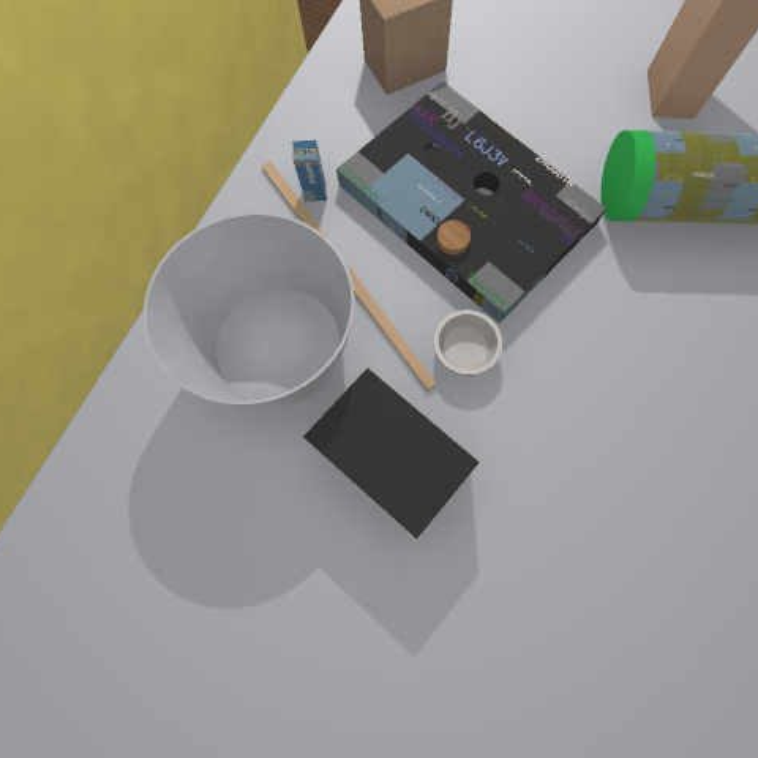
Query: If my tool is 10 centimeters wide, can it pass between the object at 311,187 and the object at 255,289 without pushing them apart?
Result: no
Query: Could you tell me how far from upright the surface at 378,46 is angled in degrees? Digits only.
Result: 0
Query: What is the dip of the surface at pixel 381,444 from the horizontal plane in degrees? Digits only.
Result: 0
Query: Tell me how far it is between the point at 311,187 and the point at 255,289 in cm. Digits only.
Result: 10
